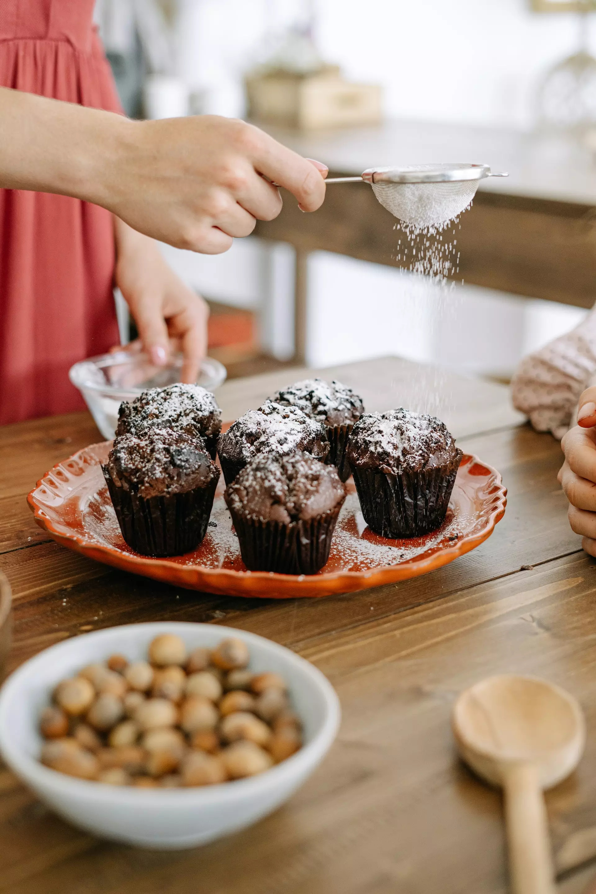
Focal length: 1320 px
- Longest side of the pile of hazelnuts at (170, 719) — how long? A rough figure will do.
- around 0.12 metres
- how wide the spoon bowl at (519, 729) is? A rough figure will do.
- around 0.06 metres
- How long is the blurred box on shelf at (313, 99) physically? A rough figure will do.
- around 0.21 metres
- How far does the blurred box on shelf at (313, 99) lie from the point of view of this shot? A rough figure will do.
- around 2.00 metres
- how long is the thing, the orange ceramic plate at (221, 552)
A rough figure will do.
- around 0.27 metres
